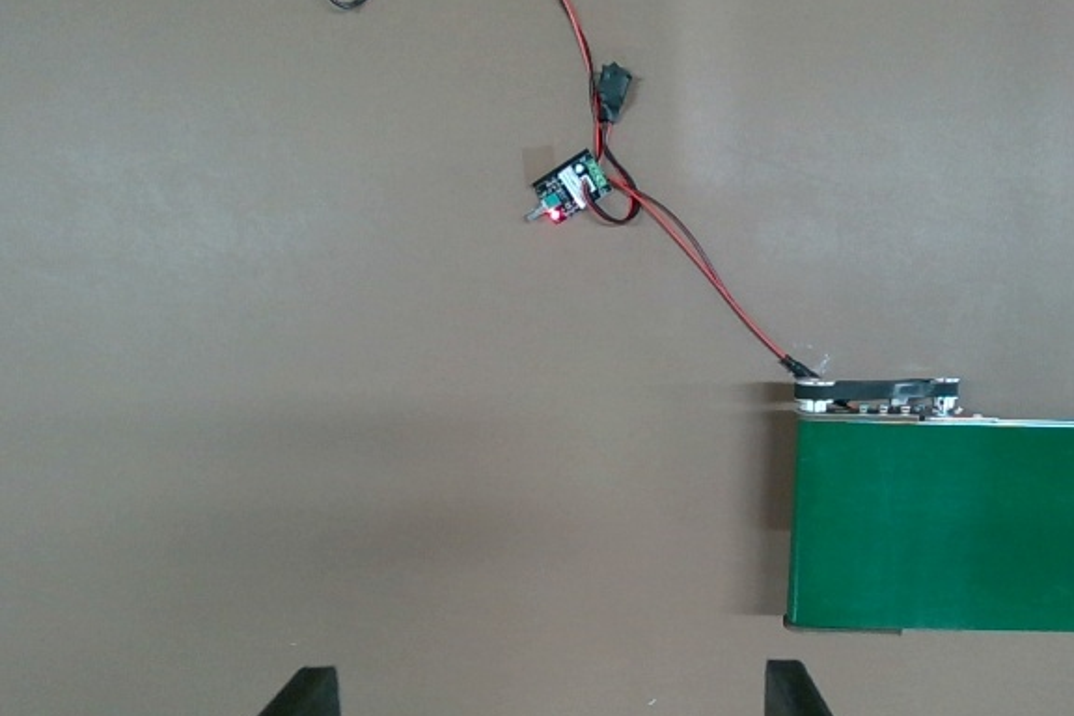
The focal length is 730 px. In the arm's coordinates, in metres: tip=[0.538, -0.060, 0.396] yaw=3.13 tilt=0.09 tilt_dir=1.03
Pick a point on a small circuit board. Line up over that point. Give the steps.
Small circuit board: at (578, 183)
Where the gripper would land: (612, 403)
Gap right in the image ≈ -0.021 m
Gap up in the image ≈ 0.166 m
Image right, in the arm's axes = (cos(yaw), sin(yaw)) = (cos(3.13), sin(3.13)) = (-1.000, 0.012)
Image up, in the arm's axes = (-sin(yaw), cos(yaw)) = (-0.012, -1.000)
Move = gap right · image right + gap up · image up = -0.021 · (-1.000, 0.012) + 0.166 · (-0.012, -1.000) = (0.019, -0.166) m
Target = tip + move = (0.538, -0.060) + (0.019, -0.166) = (0.557, -0.226) m
Length of the move = √(0.019² + (-0.166)²) = 0.167 m
Already lined up (within 0.02 m)? 0.167 ≥ 0.02, so no
